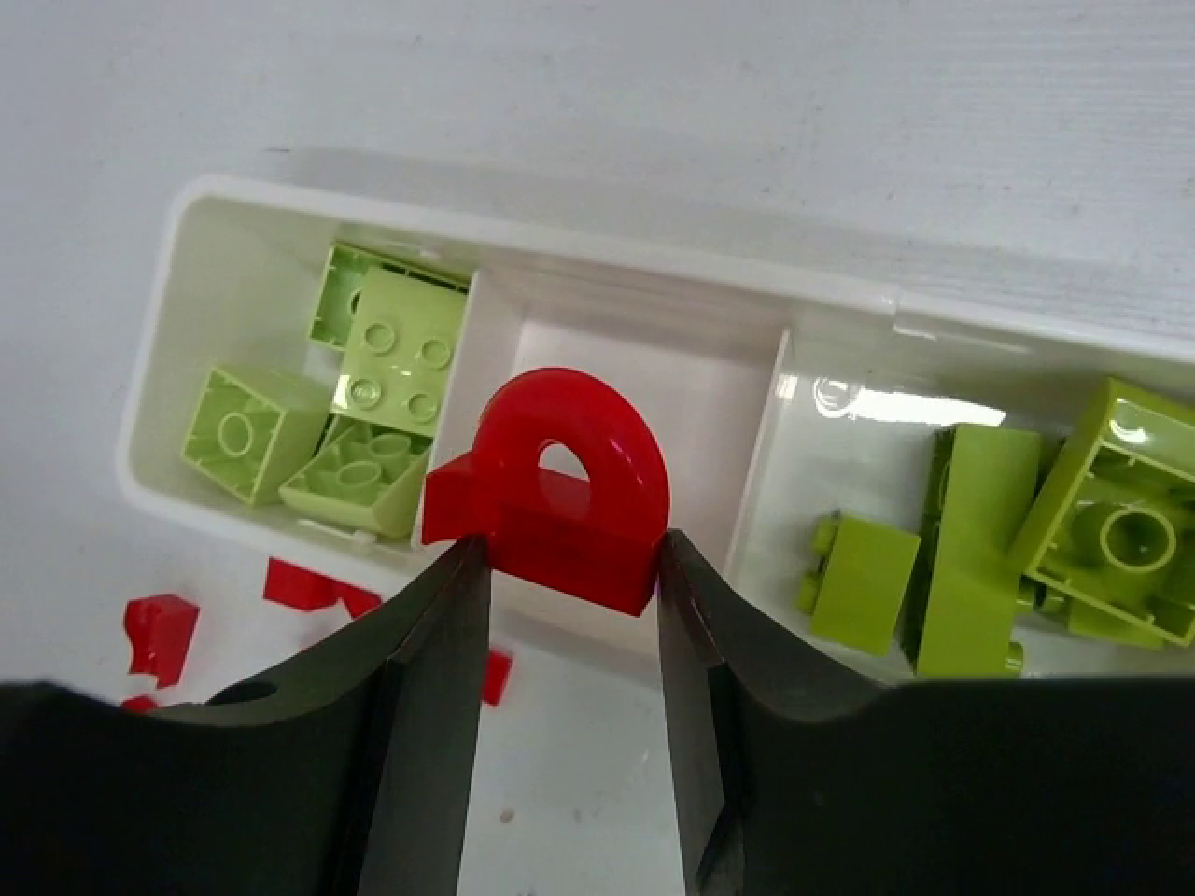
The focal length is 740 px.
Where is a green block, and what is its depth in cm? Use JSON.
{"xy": [254, 430], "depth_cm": 21.5}
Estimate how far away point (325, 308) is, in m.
0.22
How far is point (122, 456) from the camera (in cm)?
21.2
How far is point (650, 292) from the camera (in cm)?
18.6
